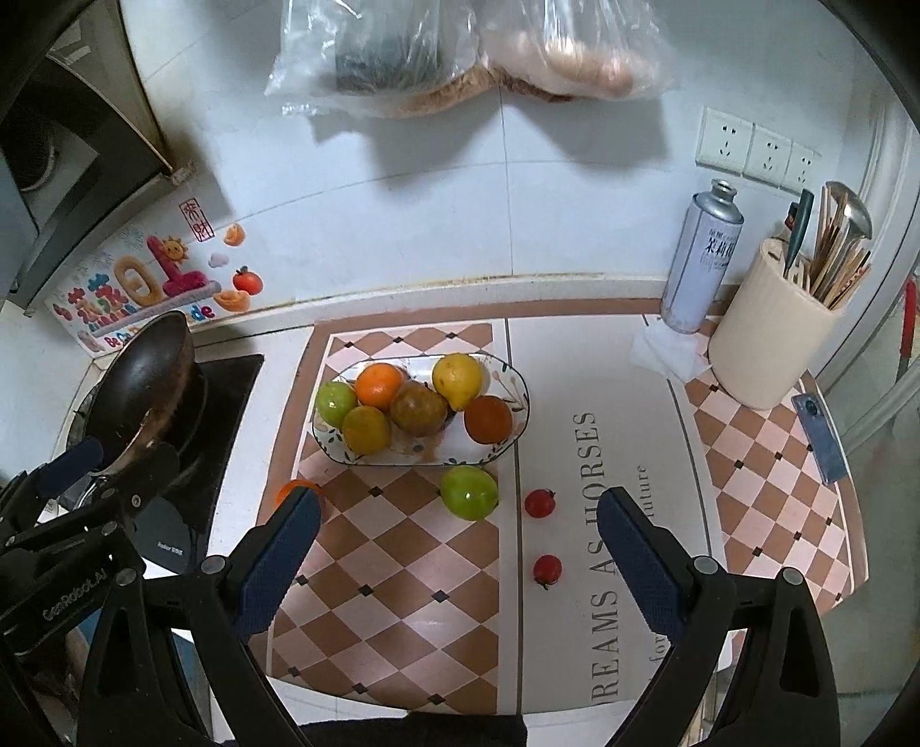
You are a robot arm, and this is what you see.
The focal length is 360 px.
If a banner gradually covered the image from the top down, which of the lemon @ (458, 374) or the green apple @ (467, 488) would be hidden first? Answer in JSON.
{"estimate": "the lemon"}
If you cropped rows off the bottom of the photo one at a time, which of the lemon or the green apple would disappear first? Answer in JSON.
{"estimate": "the green apple"}
